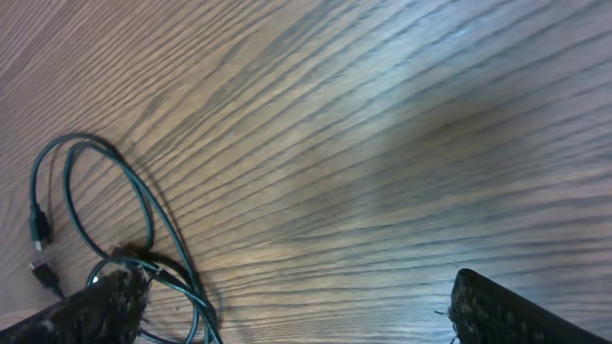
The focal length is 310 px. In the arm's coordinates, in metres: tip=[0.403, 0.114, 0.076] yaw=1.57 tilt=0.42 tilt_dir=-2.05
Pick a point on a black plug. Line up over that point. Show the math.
Black plug: pixel (48, 278)
Where the gripper would land: (359, 200)
Error right in the picture ~ -0.306 m
Error up in the picture ~ -0.124 m
Picture right, in the arm's axes = (cos(yaw), sin(yaw)) = (cos(1.57), sin(1.57)) = (0.001, 1.000)
Picture up, in the arm's axes = (-sin(yaw), cos(yaw)) = (-1.000, 0.001)
Move = error right * picture right + error up * picture up = -0.306 * (0.001, 1.000) + (-0.124) * (-1.000, 0.001) = (0.124, -0.306) m
Goal = tip + move = (0.403, 0.114) + (0.124, -0.306) = (0.527, -0.192) m
Length of the move = sqrt(0.124**2 + (-0.306)**2) = 0.330 m
Already lined up (within 0.02 m)? 0.330 >= 0.02, so no
